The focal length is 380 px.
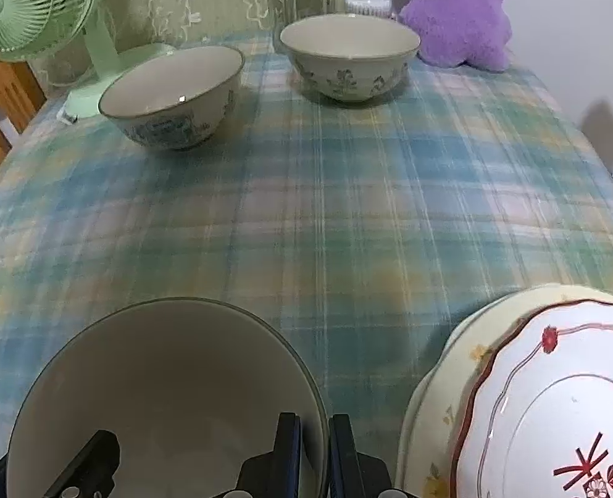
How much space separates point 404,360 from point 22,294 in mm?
289

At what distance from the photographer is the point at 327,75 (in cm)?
29.6

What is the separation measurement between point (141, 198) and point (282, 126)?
0.449 feet

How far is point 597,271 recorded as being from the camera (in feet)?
0.739

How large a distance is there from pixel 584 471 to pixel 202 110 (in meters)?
0.330

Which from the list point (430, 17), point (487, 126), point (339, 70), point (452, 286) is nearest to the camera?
point (452, 286)

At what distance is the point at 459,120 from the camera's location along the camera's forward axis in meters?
0.333

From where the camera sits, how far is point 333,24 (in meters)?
0.345

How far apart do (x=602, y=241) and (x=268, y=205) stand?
26.8cm

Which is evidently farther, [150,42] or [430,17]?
[150,42]

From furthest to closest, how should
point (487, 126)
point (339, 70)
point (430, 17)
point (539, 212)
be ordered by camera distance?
point (430, 17) → point (487, 126) → point (339, 70) → point (539, 212)

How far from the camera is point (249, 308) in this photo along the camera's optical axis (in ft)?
0.728

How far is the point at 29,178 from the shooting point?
0.342 metres

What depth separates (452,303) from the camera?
216 mm

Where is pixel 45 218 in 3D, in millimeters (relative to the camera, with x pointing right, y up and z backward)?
(-239, 41, -294)

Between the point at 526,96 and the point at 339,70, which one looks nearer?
the point at 339,70

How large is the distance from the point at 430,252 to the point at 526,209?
0.327ft

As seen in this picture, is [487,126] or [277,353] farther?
[487,126]

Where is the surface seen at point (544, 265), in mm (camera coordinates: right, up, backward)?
(166, -4, -230)

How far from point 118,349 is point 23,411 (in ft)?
0.165

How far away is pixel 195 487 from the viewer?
13.1 centimetres

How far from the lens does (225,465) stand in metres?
0.136

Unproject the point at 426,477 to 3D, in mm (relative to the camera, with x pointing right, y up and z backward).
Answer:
(48, -87, -123)
